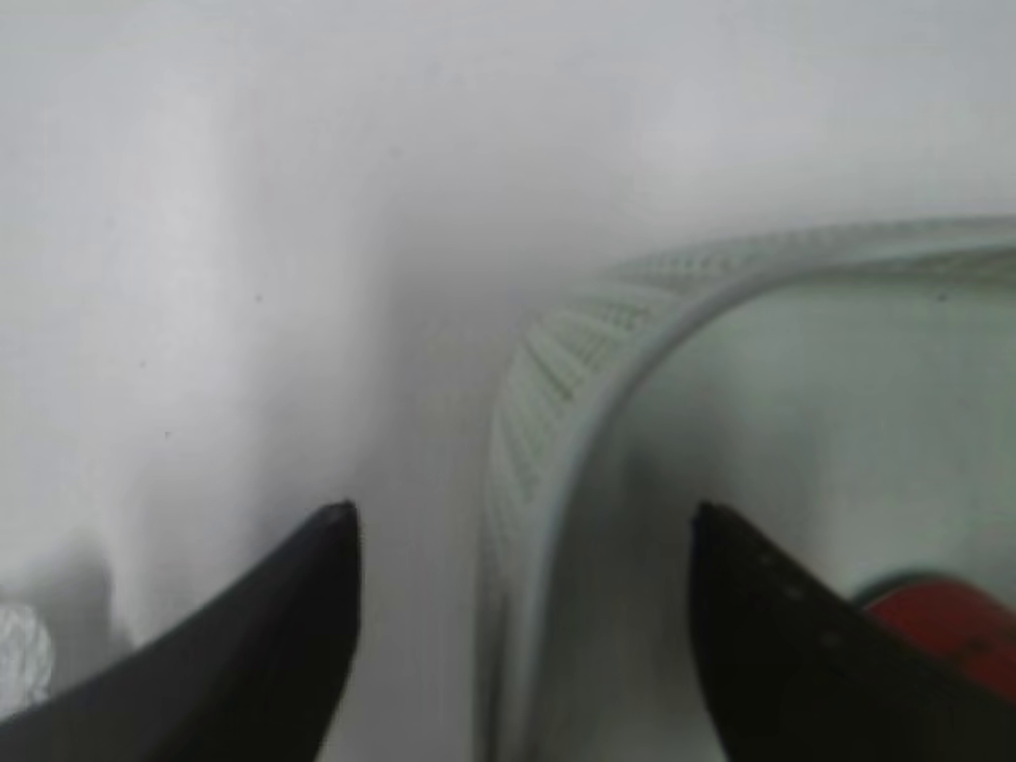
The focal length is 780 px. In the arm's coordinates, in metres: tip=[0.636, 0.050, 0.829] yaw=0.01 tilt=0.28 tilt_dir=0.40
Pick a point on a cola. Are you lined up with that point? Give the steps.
Cola: pixel (954, 624)
Where the gripper would land: (462, 451)
Error right in the image ≈ 0.098 m
Error up in the image ≈ -0.034 m
Image right, in the arm's axes = (cos(yaw), sin(yaw)) = (cos(0.01), sin(0.01)) = (1.000, 0.010)
Image up, in the arm's axes = (-sin(yaw), cos(yaw)) = (-0.010, 1.000)
Move = error right * image right + error up * image up = 0.098 * (1.000, 0.010) + (-0.034) * (-0.010, 1.000) = (0.098, -0.033) m
Goal = tip + move = (0.636, 0.050) + (0.098, -0.033) = (0.734, 0.017) m
Length of the move = sqrt(0.098^2 + (-0.033)^2) = 0.103 m
Lined up (within 0.02 m)? 0.103 >= 0.02, so no
